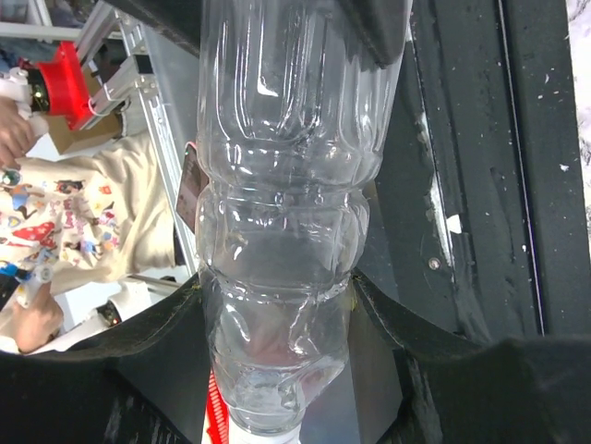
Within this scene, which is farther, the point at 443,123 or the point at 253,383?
the point at 443,123

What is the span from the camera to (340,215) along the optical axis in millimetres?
105

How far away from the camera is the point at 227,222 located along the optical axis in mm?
105

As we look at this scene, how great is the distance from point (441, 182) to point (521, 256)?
85 mm

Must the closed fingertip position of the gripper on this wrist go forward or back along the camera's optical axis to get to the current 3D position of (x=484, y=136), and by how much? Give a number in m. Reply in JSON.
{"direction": "forward", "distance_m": 0.127}

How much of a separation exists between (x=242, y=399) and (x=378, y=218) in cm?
27.0

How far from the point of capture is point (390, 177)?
0.34 meters

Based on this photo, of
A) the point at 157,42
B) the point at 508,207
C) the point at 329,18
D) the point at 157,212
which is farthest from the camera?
the point at 157,212

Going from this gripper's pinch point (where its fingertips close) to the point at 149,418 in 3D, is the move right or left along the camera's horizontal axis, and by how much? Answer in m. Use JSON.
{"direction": "left", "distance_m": 0.022}

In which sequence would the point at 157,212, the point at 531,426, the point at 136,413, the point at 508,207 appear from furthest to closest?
1. the point at 157,212
2. the point at 508,207
3. the point at 136,413
4. the point at 531,426

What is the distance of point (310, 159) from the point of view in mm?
96

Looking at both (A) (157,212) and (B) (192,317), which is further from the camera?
(A) (157,212)

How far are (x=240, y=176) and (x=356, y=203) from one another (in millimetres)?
35

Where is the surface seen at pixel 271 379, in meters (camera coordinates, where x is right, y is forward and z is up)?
(-0.008, 0.115, -0.049)

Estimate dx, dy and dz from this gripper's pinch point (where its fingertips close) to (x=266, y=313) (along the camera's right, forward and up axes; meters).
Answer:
(-0.003, -0.043, -0.006)

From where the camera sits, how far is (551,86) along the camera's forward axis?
0.784 ft

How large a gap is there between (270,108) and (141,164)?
97.7 centimetres

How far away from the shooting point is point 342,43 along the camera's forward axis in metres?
0.09

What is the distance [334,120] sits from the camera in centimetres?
9.5

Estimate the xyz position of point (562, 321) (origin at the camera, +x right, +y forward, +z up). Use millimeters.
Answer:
(203, 274, -75)

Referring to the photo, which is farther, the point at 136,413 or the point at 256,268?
the point at 256,268

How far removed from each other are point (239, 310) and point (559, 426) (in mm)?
88

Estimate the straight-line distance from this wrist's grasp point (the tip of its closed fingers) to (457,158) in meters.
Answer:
0.21

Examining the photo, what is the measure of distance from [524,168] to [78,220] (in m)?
0.94

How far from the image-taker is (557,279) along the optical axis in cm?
27.0

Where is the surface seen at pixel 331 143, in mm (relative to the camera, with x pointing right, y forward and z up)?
(9, 97, 21)

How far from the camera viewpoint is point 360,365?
9.5 centimetres
